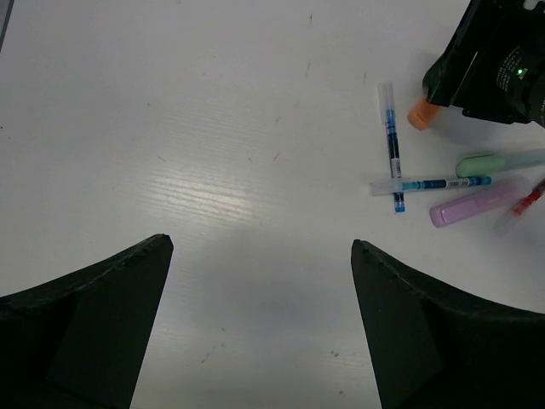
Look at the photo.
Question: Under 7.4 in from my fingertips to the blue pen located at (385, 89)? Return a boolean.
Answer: false

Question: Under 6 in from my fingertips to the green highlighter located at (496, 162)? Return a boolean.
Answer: false

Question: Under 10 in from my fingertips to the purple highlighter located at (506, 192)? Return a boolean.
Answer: false

